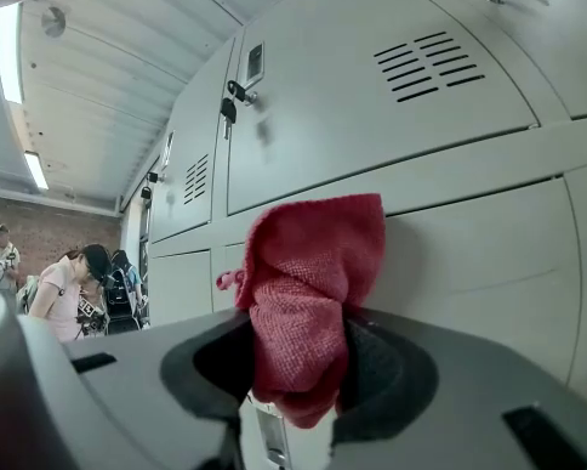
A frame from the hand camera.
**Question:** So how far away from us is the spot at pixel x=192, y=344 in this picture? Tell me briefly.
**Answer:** It's about 58 mm away.

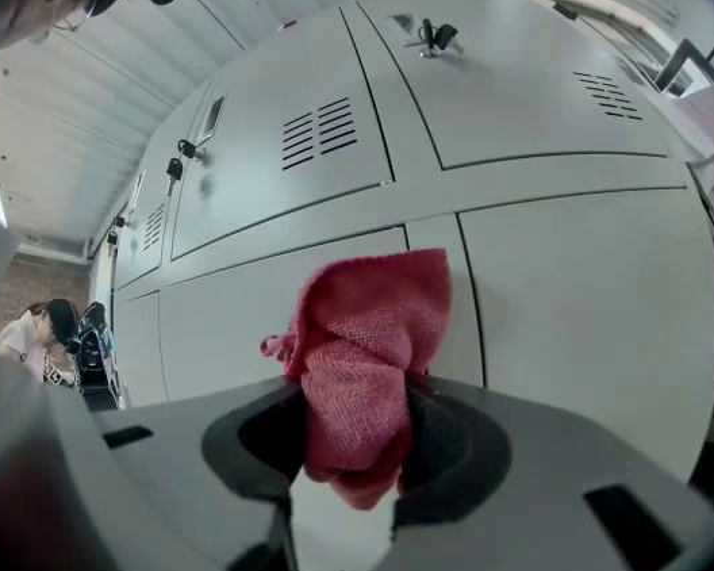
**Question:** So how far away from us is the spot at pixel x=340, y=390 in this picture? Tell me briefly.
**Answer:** It's about 79 mm away.

